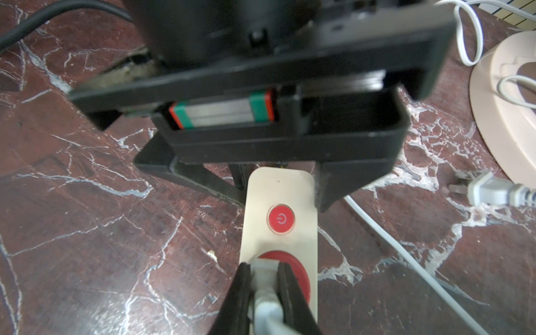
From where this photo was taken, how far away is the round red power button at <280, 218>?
115 mm.
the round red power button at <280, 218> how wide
16 mm.
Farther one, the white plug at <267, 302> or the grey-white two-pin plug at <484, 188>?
The grey-white two-pin plug.
